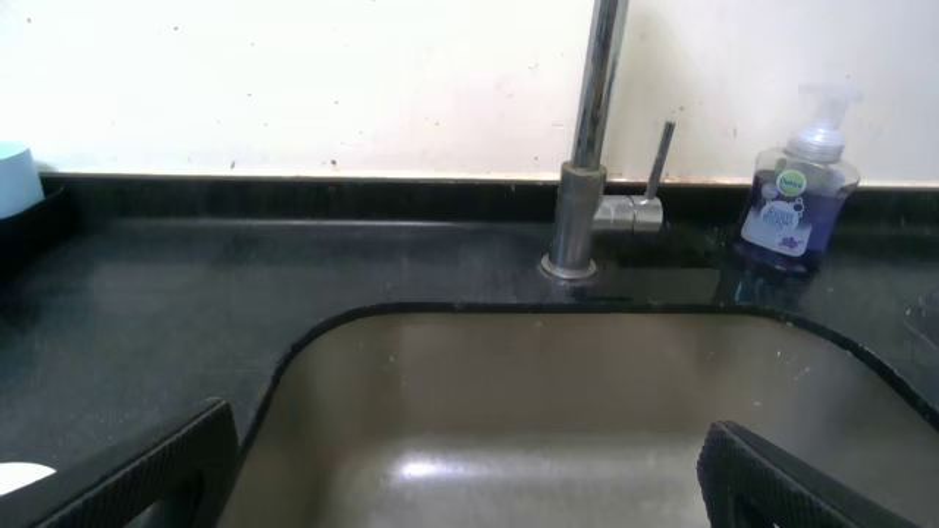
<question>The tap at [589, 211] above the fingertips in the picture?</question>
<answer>yes</answer>
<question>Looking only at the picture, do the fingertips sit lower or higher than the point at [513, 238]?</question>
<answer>lower</answer>
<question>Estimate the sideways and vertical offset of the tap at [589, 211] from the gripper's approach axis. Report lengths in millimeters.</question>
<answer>right by 96, down by 75</answer>
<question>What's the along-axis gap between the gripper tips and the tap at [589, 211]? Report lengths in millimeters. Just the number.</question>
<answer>305</answer>
